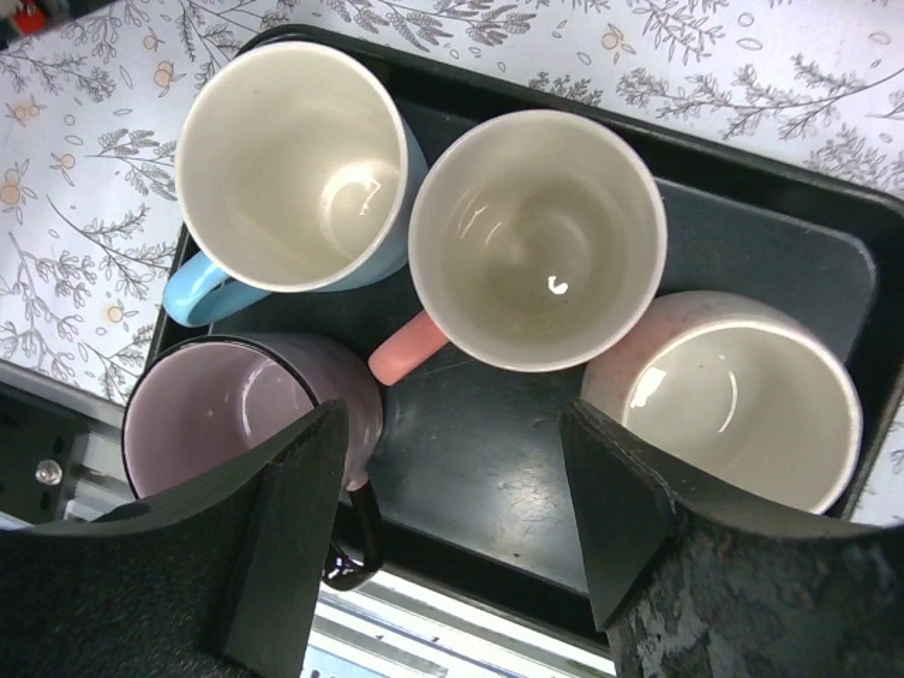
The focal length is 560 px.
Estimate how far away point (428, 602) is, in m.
0.29
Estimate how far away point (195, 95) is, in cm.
29.4
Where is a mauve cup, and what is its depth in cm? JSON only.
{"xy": [218, 394], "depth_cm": 25.9}
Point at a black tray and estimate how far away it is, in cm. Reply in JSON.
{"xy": [466, 466], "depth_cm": 28.8}
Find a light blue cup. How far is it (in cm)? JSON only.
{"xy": [302, 168], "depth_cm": 25.0}
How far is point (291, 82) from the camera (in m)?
0.20
